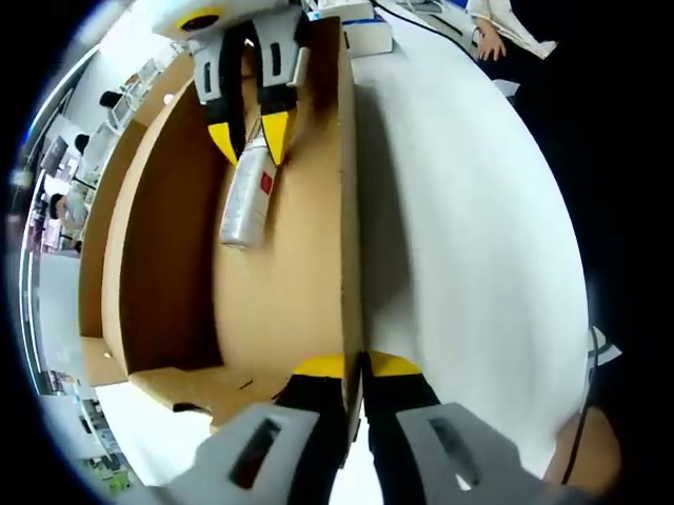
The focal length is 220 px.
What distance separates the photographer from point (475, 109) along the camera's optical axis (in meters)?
0.17

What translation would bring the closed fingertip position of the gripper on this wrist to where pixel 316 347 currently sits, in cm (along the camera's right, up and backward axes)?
(-2.4, -1.5, -2.2)

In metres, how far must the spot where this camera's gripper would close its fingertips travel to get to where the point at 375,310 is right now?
0.03

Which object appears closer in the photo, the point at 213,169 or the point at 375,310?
the point at 375,310

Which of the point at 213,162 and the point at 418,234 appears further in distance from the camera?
the point at 213,162

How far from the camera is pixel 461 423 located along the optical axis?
1.83 inches

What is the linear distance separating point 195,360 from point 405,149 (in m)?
0.26

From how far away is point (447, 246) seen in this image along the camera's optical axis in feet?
0.50

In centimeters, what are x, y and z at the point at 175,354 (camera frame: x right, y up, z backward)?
(-14.4, -8.0, -12.3)

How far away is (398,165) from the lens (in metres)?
0.17

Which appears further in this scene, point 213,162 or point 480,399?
point 213,162

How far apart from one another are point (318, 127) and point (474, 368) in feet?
0.80

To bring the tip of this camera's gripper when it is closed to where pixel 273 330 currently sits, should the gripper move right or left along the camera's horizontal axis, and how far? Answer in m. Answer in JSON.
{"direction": "left", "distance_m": 0.058}

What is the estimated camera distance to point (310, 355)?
146 millimetres

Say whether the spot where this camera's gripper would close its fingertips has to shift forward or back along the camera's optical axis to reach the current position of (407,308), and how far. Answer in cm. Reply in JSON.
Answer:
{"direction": "forward", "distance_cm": 2.4}

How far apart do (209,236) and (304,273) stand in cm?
11.1

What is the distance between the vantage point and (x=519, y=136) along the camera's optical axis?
0.16 meters

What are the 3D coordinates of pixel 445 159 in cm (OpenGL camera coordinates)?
(7.9, 8.2, -16.5)

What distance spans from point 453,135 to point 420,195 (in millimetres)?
76

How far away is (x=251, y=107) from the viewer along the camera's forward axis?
0.20 meters

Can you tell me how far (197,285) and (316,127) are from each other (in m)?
0.18

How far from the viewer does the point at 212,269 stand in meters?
0.17

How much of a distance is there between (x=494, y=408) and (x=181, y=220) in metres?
0.31

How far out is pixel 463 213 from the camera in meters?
0.15

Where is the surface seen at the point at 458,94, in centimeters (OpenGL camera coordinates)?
(11.7, 17.9, -17.8)
